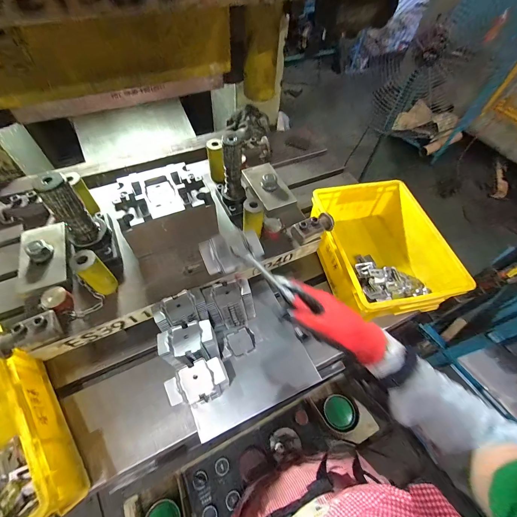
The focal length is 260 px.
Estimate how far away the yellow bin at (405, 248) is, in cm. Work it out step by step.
Endpoints: (324, 273), (470, 273)
True size ≈ 37.4 cm
Size in pixels = 470 - 324 = 146 px
Depth = focal length × true size / size in pixels = 260 × 37.4 / 146 = 66.6 cm
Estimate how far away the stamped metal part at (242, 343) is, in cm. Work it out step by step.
Endpoints: (241, 327), (241, 356)
True size ≈ 6.3 cm
Size in pixels = 356 - 327 = 29 px
Depth = focal length × true size / size in pixels = 260 × 6.3 / 29 = 56.5 cm
